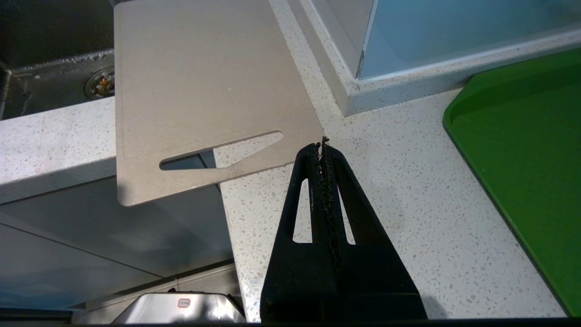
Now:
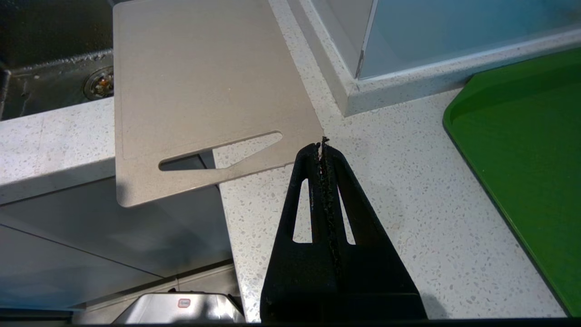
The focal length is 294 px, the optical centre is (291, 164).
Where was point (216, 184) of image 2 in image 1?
[216, 184]
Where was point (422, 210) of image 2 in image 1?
[422, 210]
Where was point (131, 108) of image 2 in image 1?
[132, 108]
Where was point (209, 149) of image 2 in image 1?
[210, 148]
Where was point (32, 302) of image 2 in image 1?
[31, 302]
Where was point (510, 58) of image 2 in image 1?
[510, 58]
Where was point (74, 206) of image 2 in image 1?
[75, 206]
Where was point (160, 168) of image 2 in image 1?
[161, 167]
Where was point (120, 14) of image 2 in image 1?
[121, 13]
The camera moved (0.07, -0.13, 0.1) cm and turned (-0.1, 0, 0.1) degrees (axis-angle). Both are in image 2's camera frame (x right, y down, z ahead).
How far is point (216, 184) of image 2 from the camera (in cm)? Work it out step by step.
Same point in image 1: (216, 184)
Lens distortion: small
Corrected for the turn = (216, 184) rotated by (0.1, 0, -0.1) degrees = (216, 184)
Parallax in x = 216 - 216 = 0 px, too small to triangulate
Estimated depth ≈ 32.8 cm
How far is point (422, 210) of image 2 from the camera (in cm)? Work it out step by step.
Same point in image 1: (422, 210)
Lens distortion: small
Corrected for the turn = (422, 210) rotated by (0.1, 0, -0.1) degrees = (422, 209)
Parallax in y = 209 - 210 = -1 px, too small to triangulate
Estimated depth ≈ 30.9 cm
